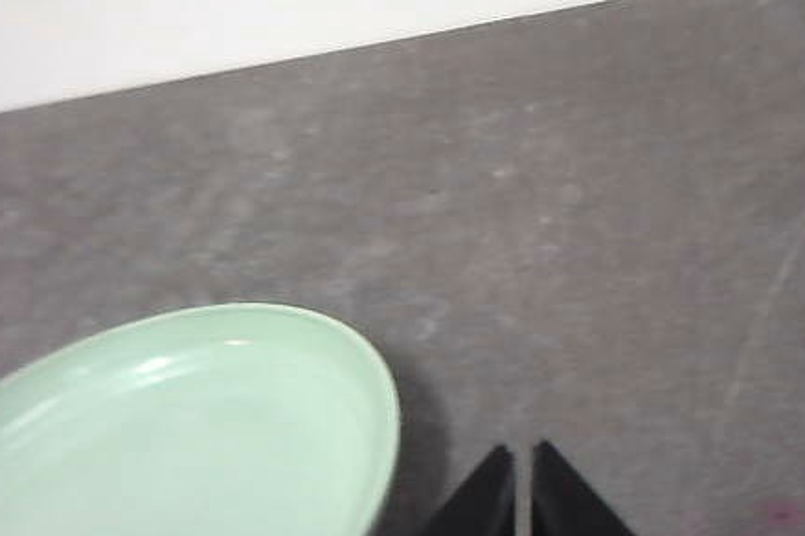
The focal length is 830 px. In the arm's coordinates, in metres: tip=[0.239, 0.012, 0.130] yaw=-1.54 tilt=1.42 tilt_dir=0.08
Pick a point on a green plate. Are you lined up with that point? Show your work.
Green plate: pixel (158, 496)
Where the gripper would land if it went straight down: below the image
Error right in the image: about -0.160 m
Error up in the image: about 0.127 m
Image right, in the arm's axes = (cos(yaw), sin(yaw)) = (cos(-1.54), sin(-1.54)) = (0.031, -1.000)
Image up, in the arm's axes = (-sin(yaw), cos(yaw)) = (1.000, 0.031)
Move = error right * image right + error up * image up = -0.160 * (0.031, -1.000) + 0.127 * (1.000, 0.031) = (0.122, 0.164) m
New position = tip + move = (0.239, 0.012) + (0.122, 0.164) = (0.361, 0.176) m
Distance to move = sqrt(0.122^2 + 0.164^2) = 0.204 m
Lined up (within 0.02 m)? 0.204 >= 0.02, so no
